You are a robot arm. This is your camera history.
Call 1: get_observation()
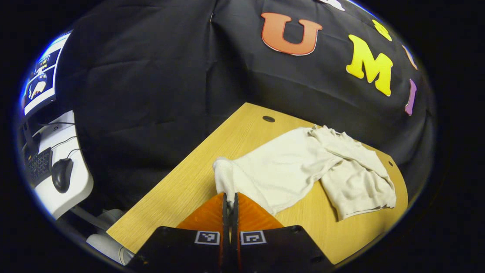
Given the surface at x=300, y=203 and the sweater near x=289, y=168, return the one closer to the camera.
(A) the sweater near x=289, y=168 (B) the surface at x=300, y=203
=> (B)
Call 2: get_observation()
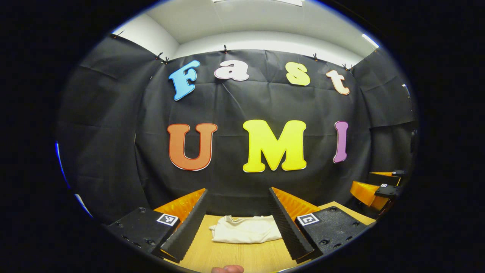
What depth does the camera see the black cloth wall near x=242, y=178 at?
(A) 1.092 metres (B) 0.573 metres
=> (B)
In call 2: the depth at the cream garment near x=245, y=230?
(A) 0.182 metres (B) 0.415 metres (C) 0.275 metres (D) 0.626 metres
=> (B)
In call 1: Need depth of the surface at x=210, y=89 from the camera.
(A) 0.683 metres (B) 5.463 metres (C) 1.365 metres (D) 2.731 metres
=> (A)
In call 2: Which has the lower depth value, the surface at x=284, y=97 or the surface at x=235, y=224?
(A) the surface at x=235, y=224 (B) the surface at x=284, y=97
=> (A)
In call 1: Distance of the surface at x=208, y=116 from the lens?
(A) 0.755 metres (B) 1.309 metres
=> (A)
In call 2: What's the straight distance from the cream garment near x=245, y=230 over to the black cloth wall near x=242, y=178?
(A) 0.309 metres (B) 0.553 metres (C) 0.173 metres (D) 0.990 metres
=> (A)
